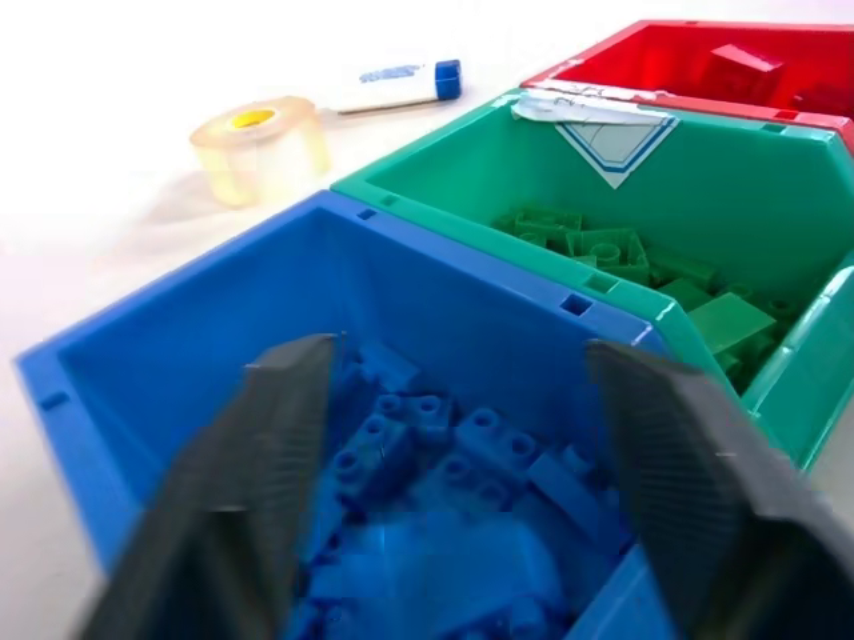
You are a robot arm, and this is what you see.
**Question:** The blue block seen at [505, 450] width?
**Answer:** 17 millimeters.

